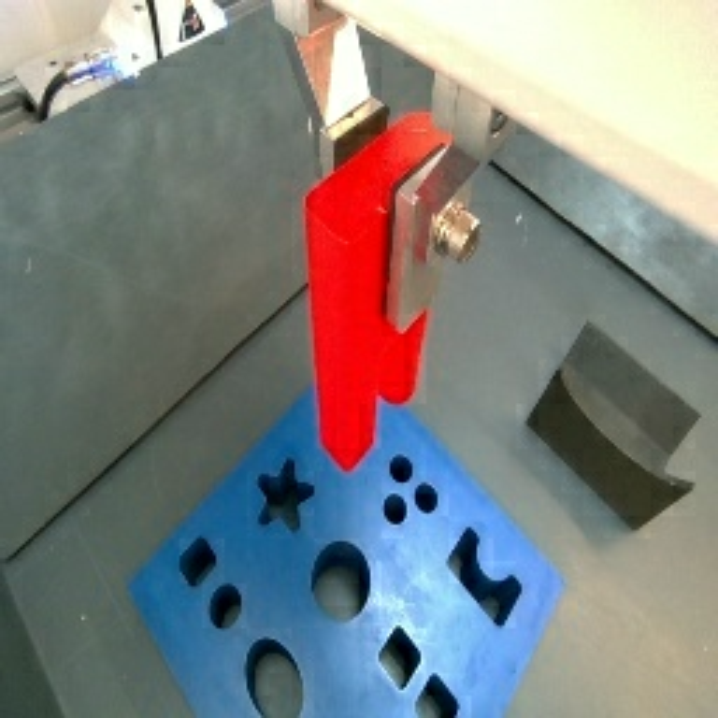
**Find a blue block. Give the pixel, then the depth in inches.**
267,593, 12.2 in

